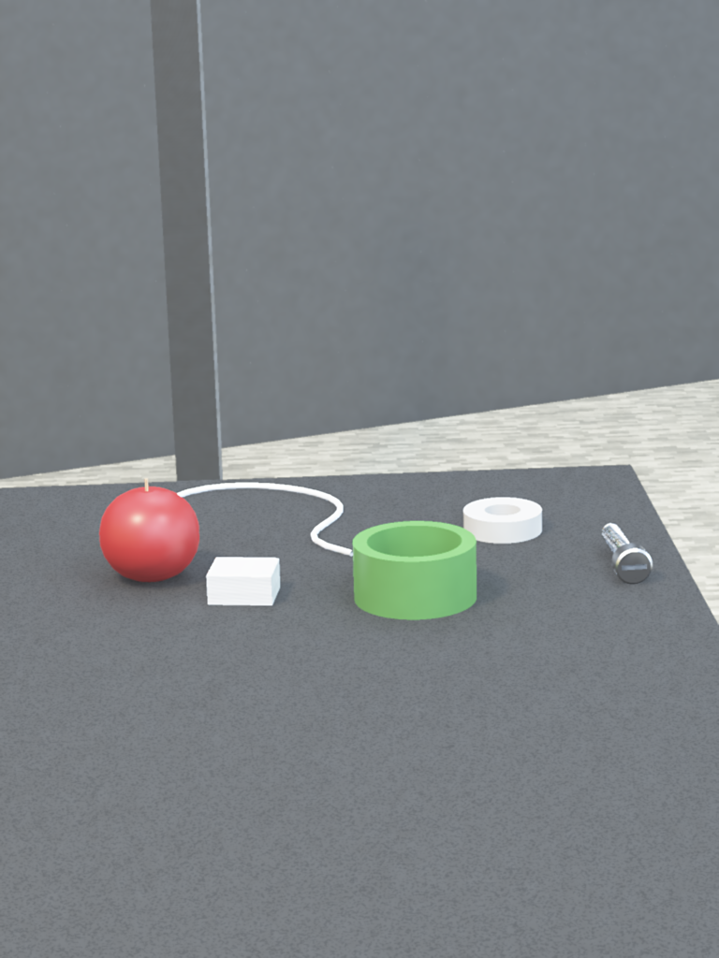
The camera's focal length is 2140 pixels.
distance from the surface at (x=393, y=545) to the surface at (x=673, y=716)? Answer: 0.34 m.
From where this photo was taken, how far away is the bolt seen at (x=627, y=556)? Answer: 1.72 m.
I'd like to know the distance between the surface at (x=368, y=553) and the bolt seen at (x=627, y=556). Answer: 0.21 m.
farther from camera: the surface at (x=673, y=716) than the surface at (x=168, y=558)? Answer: No.
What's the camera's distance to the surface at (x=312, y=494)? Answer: 1.98 m.
